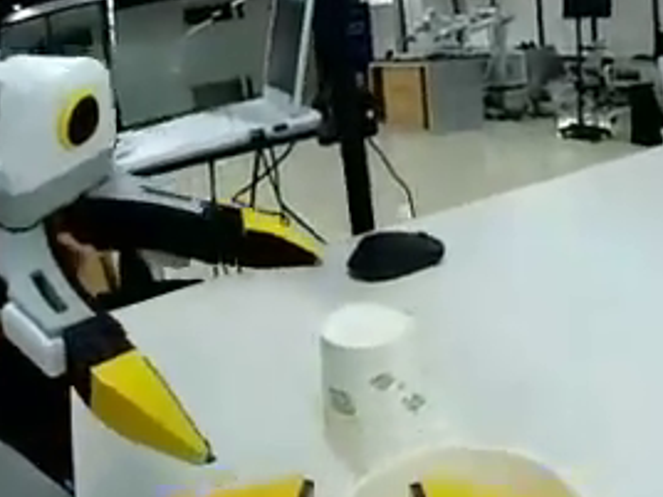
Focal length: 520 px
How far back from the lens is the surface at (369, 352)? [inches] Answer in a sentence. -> That's 10.5 inches.
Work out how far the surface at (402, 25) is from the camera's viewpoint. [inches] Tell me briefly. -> Maybe 207.4 inches.
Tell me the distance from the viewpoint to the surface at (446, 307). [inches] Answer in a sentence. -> The depth is 18.0 inches.
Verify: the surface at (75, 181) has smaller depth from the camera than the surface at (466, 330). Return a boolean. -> true
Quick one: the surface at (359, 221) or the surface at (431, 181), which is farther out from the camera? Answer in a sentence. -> The farther one is the surface at (431, 181).
